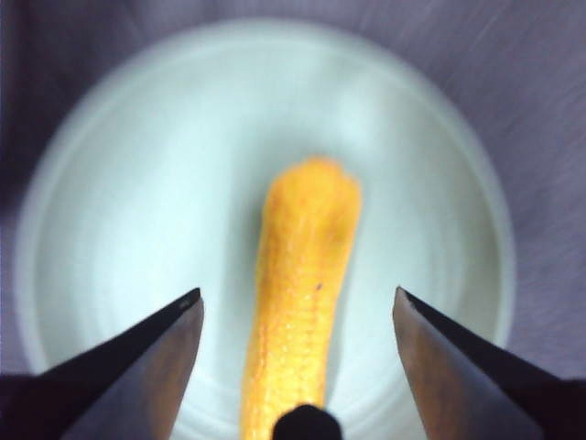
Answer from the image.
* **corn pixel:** [303, 293]
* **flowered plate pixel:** not visible
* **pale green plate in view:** Y
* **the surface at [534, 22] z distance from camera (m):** 0.212
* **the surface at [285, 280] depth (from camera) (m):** 0.158
